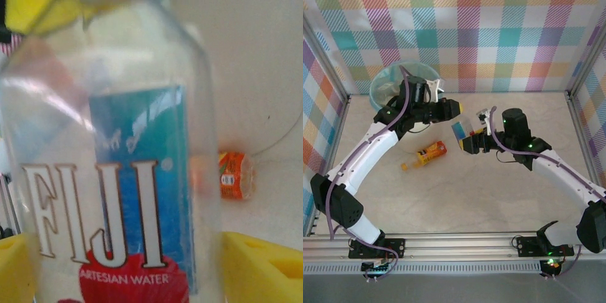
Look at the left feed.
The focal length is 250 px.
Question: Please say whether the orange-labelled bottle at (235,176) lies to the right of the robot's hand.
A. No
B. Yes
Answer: B

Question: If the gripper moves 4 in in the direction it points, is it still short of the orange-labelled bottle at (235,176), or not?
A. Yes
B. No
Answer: A

